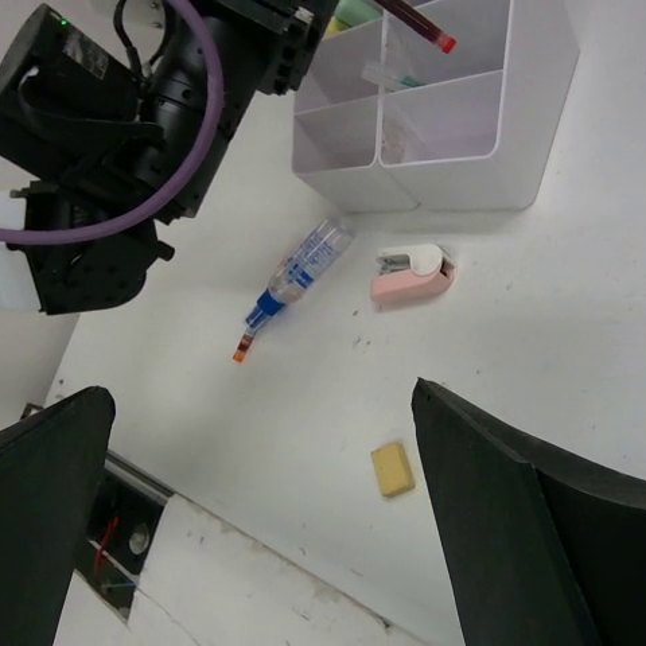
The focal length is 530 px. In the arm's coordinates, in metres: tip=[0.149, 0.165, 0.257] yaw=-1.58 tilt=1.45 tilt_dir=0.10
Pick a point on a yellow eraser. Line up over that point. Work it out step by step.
Yellow eraser: at (392, 467)
Going straight down, the gripper lands at: (549, 517)
Error right in the image ≈ -0.092 m
Error up in the image ≈ 0.045 m
Image right, in the arm's axes = (cos(yaw), sin(yaw)) = (cos(-1.58), sin(-1.58)) = (-0.009, -1.000)
Image up, in the arm's axes = (-sin(yaw), cos(yaw)) = (1.000, -0.009)
Move = error right × image right + error up × image up = -0.092 × (-0.009, -1.000) + 0.045 × (1.000, -0.009) = (0.046, 0.092) m
New position = tip + move = (0.149, 0.165) + (0.046, 0.092) = (0.195, 0.257) m
Distance to move = √(0.046² + 0.092²) = 0.103 m
Already lined up (within 0.02 m)? 0.103 ≥ 0.02, so no
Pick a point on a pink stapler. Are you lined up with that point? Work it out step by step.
Pink stapler: at (416, 272)
Going straight down, the gripper lands at: (549, 517)
Error right in the image ≈ -0.041 m
Error up in the image ≈ 0.176 m
Image right, in the arm's axes = (cos(yaw), sin(yaw)) = (cos(-1.58), sin(-1.58)) = (-0.009, -1.000)
Image up, in the arm's axes = (-sin(yaw), cos(yaw)) = (1.000, -0.009)
Move = error right × image right + error up × image up = -0.041 × (-0.009, -1.000) + 0.176 × (1.000, -0.009) = (0.176, 0.039) m
New position = tip + move = (0.149, 0.165) + (0.176, 0.039) = (0.325, 0.204) m
Distance to move = √(0.176² + 0.039²) = 0.180 m
Lined up (within 0.02 m)? 0.180 ≥ 0.02, so no
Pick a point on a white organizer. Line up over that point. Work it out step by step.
White organizer: at (460, 141)
Going straight down, the gripper lands at: (549, 517)
Error right in the image ≈ 0.016 m (measured in the arm's xy plane; from this camera angle, the point appears left of the landing spot)
Error up in the image ≈ 0.269 m
Image right, in the arm's axes = (cos(yaw), sin(yaw)) = (cos(-1.58), sin(-1.58)) = (-0.009, -1.000)
Image up, in the arm's axes = (-sin(yaw), cos(yaw)) = (1.000, -0.009)
Move = error right × image right + error up × image up = 0.016 × (-0.009, -1.000) + 0.269 × (1.000, -0.009) = (0.269, -0.018) m
New position = tip + move = (0.149, 0.165) + (0.269, -0.018) = (0.418, 0.147) m
Distance to move = √(0.269² + (-0.018)²) = 0.270 m
Already lined up (within 0.02 m)? 0.270 ≥ 0.02, so no
